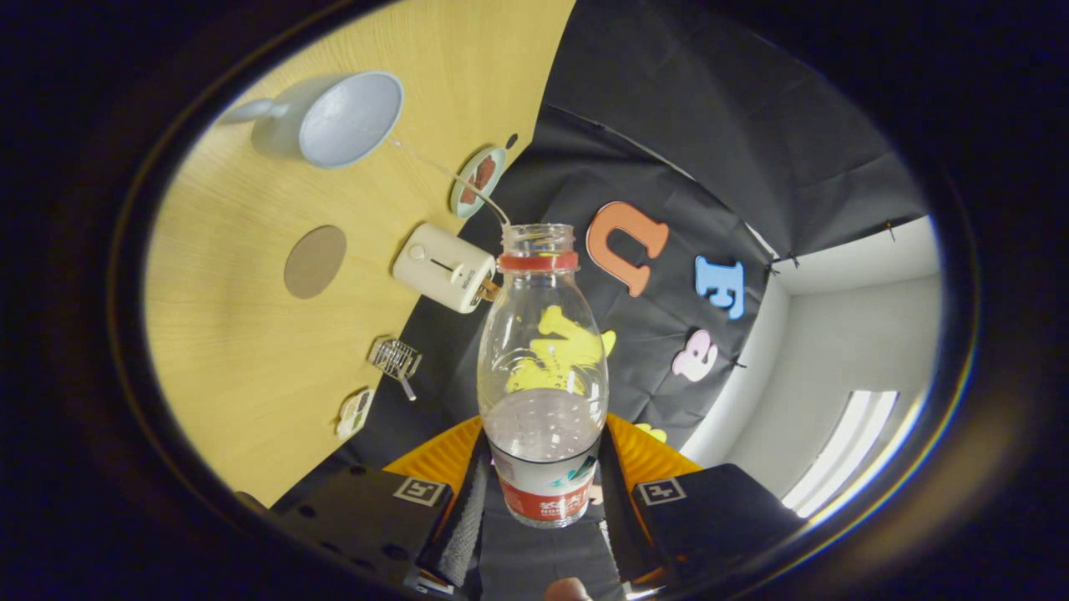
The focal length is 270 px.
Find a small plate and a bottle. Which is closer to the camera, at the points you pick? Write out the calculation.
Small plate: at (465, 209), depth ≈ 57.8 cm
Bottle: at (544, 376), depth ≈ 9.9 cm
Comparison: 9.9 < 57.8
Closer to the camera: bottle
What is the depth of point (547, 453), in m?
0.099
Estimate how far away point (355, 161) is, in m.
0.127
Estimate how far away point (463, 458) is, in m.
0.094
